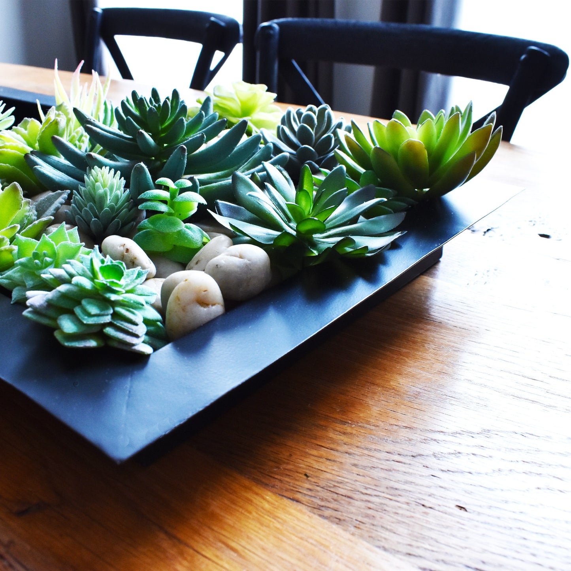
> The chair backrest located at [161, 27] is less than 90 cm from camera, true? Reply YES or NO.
NO
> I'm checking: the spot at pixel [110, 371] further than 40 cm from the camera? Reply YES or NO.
YES
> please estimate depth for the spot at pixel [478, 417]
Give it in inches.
Approximately 30.7 in
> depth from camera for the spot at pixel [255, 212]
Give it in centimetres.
Approximately 85.5 cm
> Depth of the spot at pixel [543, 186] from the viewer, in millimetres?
Approximately 1264 mm
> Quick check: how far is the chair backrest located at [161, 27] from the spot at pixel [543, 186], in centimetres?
Approximately 126.5 cm
